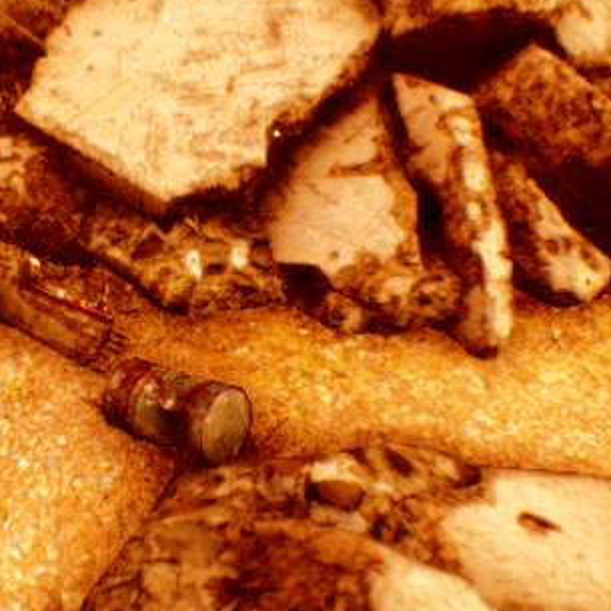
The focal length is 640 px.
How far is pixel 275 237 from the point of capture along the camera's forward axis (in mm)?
5491

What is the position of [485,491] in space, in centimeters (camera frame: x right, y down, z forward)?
(104, 113, 419)

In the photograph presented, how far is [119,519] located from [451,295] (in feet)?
9.82

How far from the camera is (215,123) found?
5392mm

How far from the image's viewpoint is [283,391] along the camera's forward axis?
4.83 metres

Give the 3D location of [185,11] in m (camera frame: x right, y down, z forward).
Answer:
(-1.19, -2.86, 6.11)

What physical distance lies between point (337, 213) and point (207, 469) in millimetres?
2449

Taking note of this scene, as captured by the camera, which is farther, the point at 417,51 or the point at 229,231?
the point at 417,51

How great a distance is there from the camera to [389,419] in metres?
4.75

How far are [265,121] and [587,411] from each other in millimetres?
3271

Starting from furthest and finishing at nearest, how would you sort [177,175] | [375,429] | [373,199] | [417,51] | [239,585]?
[417,51]
[373,199]
[177,175]
[375,429]
[239,585]

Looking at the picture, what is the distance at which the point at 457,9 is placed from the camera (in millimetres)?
5757

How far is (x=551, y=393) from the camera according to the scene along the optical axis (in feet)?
16.6

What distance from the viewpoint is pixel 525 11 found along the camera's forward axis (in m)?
6.00

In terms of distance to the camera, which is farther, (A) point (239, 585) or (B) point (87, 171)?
(B) point (87, 171)

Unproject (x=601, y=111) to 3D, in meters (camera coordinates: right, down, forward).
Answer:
(2.38, -1.62, 5.98)

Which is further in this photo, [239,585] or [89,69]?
[89,69]

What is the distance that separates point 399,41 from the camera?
19.9ft

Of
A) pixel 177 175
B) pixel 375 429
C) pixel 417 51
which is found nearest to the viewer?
pixel 375 429

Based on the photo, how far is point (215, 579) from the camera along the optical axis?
3.26 metres

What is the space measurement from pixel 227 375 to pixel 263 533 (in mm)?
1765

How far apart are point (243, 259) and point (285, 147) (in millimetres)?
1227

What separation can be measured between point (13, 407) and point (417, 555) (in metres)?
2.90
